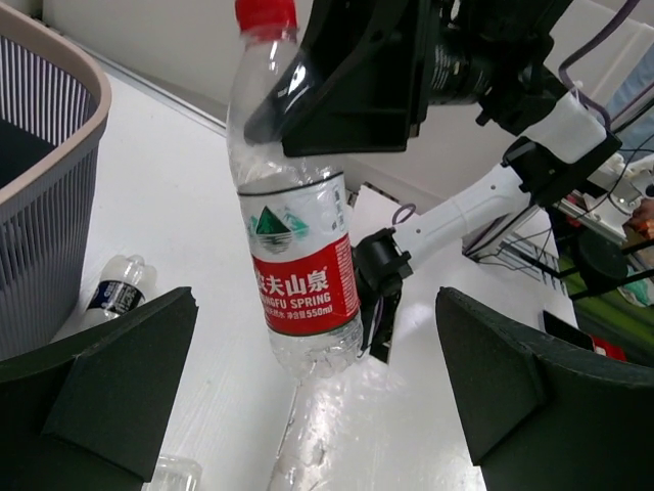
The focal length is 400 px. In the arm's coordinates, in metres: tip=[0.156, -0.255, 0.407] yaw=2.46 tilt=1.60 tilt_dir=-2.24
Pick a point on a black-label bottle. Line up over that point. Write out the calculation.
Black-label bottle: pixel (120, 293)
Spot straight below the gripper: (173, 488)
Error right in the picture ≈ -0.113 m
Error up in the picture ≈ 0.182 m
Picture right, in the arm's axes = (cos(yaw), sin(yaw)) = (cos(2.46), sin(2.46)) = (-0.777, 0.630)
Picture up, in the arm's axes = (-sin(yaw), cos(yaw)) = (-0.630, -0.777)
Move = error right · picture right + error up · picture up = -0.113 · (-0.777, 0.630) + 0.182 · (-0.630, -0.777) = (-0.027, -0.213) m
Goal = tip + move = (0.156, -0.255) + (-0.027, -0.213) = (0.129, -0.468) m
Distance to move = √((-0.027)² + (-0.213)²) = 0.215 m
Lined up already (within 0.02 m)? 0.215 ≥ 0.02, so no
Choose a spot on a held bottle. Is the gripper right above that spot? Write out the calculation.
Held bottle: pixel (301, 291)
Spot straight below the gripper: (173, 488)
Error right in the picture ≈ 0.018 m
Error up in the picture ≈ 0.051 m
Picture right, in the arm's axes = (cos(yaw), sin(yaw)) = (cos(2.46), sin(2.46)) = (-0.777, 0.630)
Picture up, in the arm's axes = (-sin(yaw), cos(yaw)) = (-0.630, -0.777)
Move = error right · picture right + error up · picture up = 0.018 · (-0.777, 0.630) + 0.051 · (-0.630, -0.777) = (-0.046, -0.028) m
Goal = tip + move = (0.156, -0.255) + (-0.046, -0.028) = (0.110, -0.283) m
Distance to move = √((-0.046)² + (-0.028)²) = 0.054 m
Lined up (within 0.02 m)? 0.054 ≥ 0.02, so no
